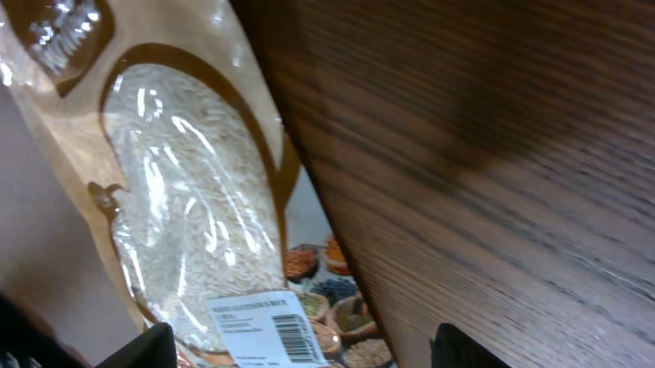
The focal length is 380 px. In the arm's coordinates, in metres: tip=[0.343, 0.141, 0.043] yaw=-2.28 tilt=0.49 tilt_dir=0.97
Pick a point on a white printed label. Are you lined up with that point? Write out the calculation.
White printed label: pixel (262, 322)
Spot straight below the gripper: (367, 243)
Offset right in the picture ≈ -0.036 m
Offset up in the picture ≈ -0.040 m
Picture right, in the arm's axes = (cos(yaw), sin(yaw)) = (cos(-2.28), sin(-2.28)) = (-0.651, -0.759)
Picture up, in the arm's axes = (-sin(yaw), cos(yaw)) = (0.759, -0.651)
Move = offset right × picture right + offset up × picture up = -0.036 × (-0.651, -0.759) + (-0.040) × (0.759, -0.651) = (-0.007, 0.053) m
Goal = tip + move = (0.343, 0.141) + (-0.007, 0.053) = (0.336, 0.194) m
Distance to move = √((-0.007)² + 0.053²) = 0.053 m
Lined up (within 0.02 m)? 0.053 ≥ 0.02, so no
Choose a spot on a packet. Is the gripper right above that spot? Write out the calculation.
Packet: pixel (131, 74)
Spot straight below the gripper: (367, 243)
Offset right in the picture ≈ -0.088 m
Offset up in the picture ≈ 0.055 m
Picture right, in the arm's axes = (cos(yaw), sin(yaw)) = (cos(-2.28), sin(-2.28)) = (-0.651, -0.759)
Picture up, in the arm's axes = (-sin(yaw), cos(yaw)) = (0.759, -0.651)
Move = offset right × picture right + offset up × picture up = -0.088 × (-0.651, -0.759) + 0.055 × (0.759, -0.651) = (0.099, 0.031) m
Goal = tip + move = (0.343, 0.141) + (0.099, 0.031) = (0.442, 0.172) m
Distance to move = √(0.099² + 0.031²) = 0.104 m
Lined up (within 0.02 m)? 0.104 ≥ 0.02, so no
